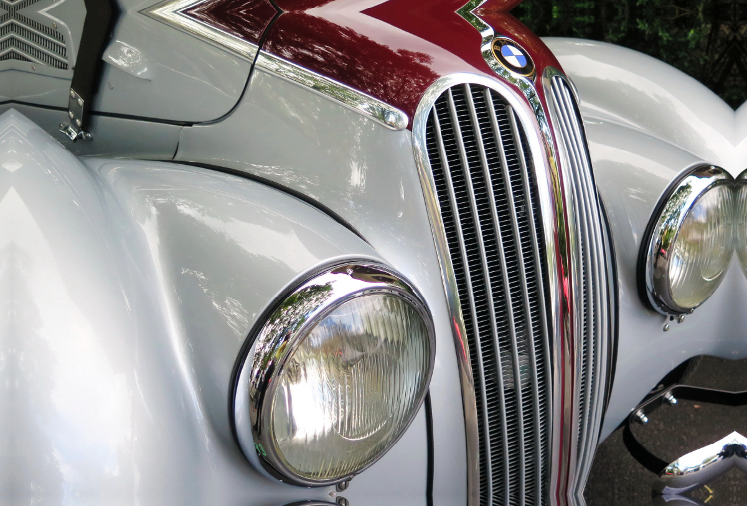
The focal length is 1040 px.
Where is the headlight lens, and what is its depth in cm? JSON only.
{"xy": [336, 374], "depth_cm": 91.4}
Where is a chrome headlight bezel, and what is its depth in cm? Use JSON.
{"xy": [286, 343], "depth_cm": 88.9}
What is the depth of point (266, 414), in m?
0.888
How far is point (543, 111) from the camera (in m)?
1.153
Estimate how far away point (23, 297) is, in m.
0.853
